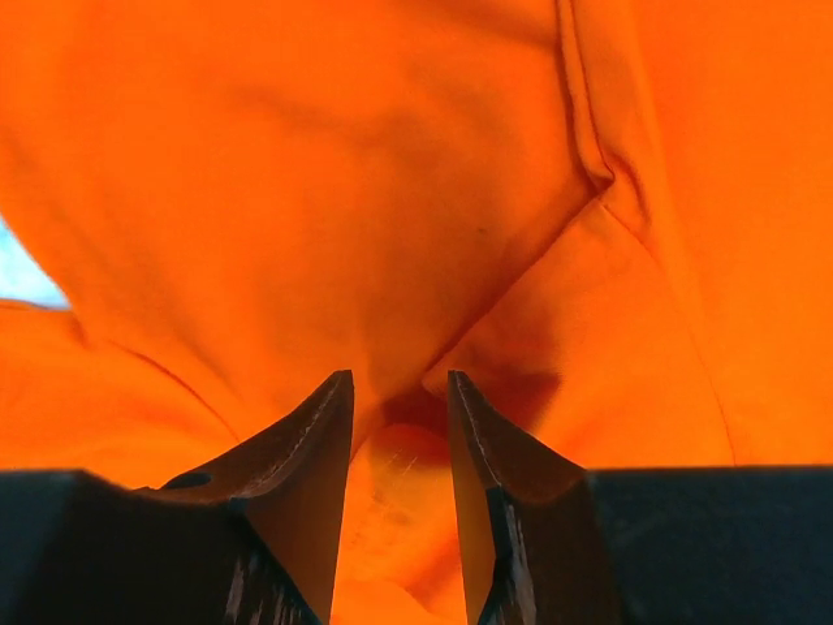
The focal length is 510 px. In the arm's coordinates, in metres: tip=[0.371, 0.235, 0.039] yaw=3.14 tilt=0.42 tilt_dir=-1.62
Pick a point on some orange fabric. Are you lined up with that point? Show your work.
Orange fabric: at (562, 201)
Going straight down, the gripper lands at: (399, 356)
Offset right in the image: about 0.047 m
Offset up in the image: about 0.048 m
Image right, in the arm's axes = (cos(yaw), sin(yaw)) = (cos(3.14), sin(3.14)) = (-1.000, 0.002)
Image up, in the arm's axes = (-sin(yaw), cos(yaw)) = (-0.002, -1.000)
Move = offset right * image right + offset up * image up = 0.047 * (-1.000, 0.002) + 0.048 * (-0.002, -1.000) = (-0.047, -0.048) m
Goal = tip + move = (0.371, 0.235) + (-0.047, -0.048) = (0.324, 0.187) m
Length of the move = sqrt((-0.047)^2 + (-0.048)^2) = 0.067 m
Lined up (within 0.02 m)? 0.067 >= 0.02, so no
